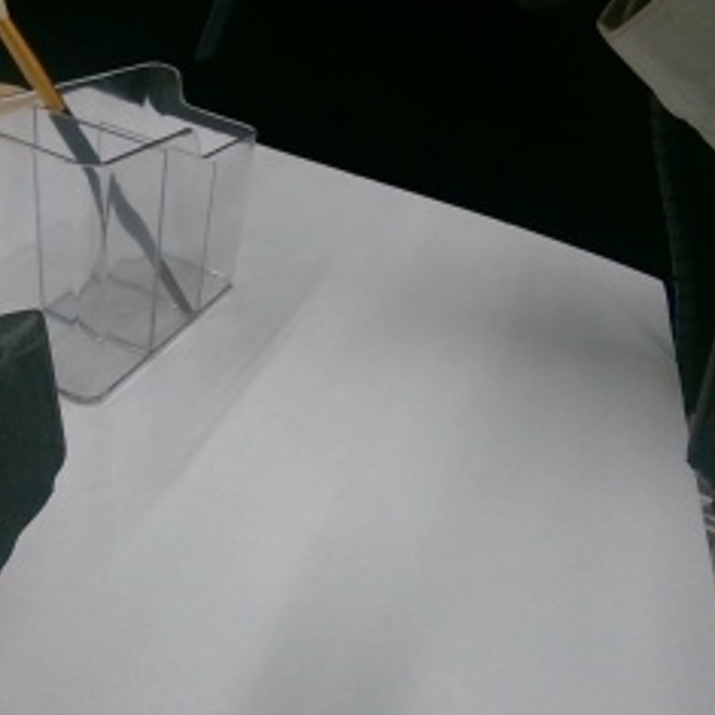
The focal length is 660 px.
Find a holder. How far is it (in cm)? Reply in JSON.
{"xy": [95, 214], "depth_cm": 22.1}
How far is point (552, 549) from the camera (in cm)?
25.8
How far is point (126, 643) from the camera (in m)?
0.193
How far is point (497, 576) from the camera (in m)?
0.242
